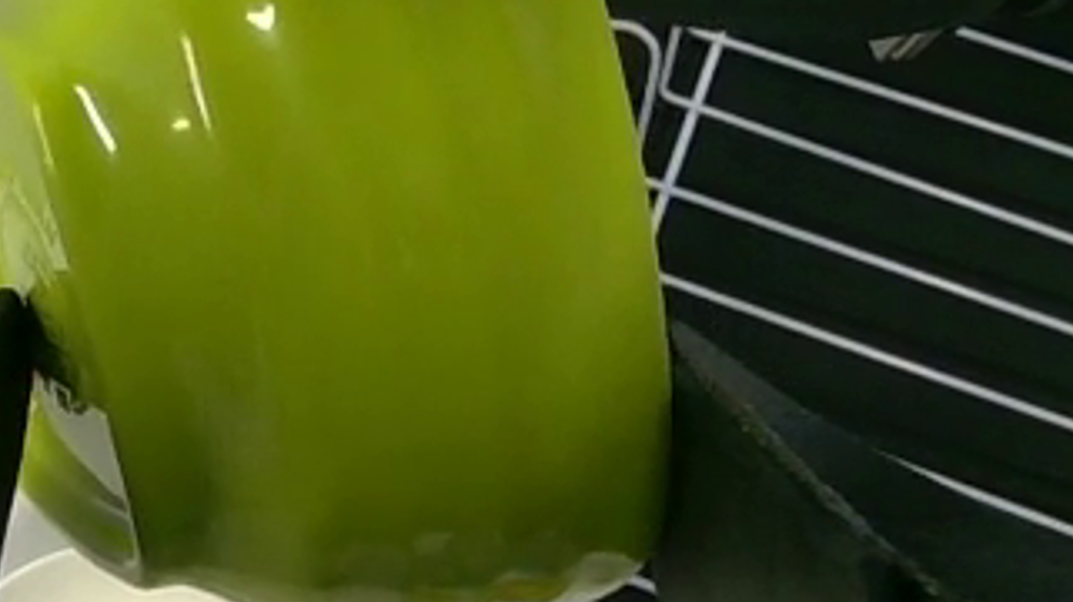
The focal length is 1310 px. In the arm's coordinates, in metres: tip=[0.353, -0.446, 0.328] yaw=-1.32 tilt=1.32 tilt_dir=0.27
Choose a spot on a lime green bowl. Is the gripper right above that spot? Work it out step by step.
Lime green bowl: pixel (325, 245)
Spot straight below the gripper: (334, 341)
Gap right in the picture ≈ 0.003 m
Gap up in the picture ≈ -0.004 m
Picture right, in the arm's axes = (cos(yaw), sin(yaw)) = (cos(-1.32), sin(-1.32)) = (0.248, -0.969)
Picture up, in the arm's axes = (-sin(yaw), cos(yaw)) = (0.969, 0.248)
Move = gap right · picture right + gap up · picture up = 0.003 · (0.248, -0.969) + (-0.004) · (0.969, 0.248) = (-0.003, -0.004) m
Target = tip + move = (0.353, -0.446) + (-0.003, -0.004) = (0.350, -0.450) m
Distance to move = √((-0.003)² + (-0.004)²) = 0.005 m
Lined up (within 0.02 m)? 0.005 < 0.02, so yes
